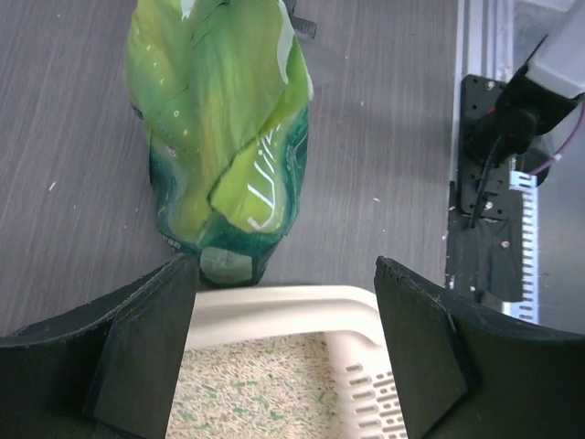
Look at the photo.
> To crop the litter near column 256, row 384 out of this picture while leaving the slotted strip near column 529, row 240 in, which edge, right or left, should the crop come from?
left
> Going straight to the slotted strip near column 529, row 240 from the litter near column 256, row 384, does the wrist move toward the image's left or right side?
right
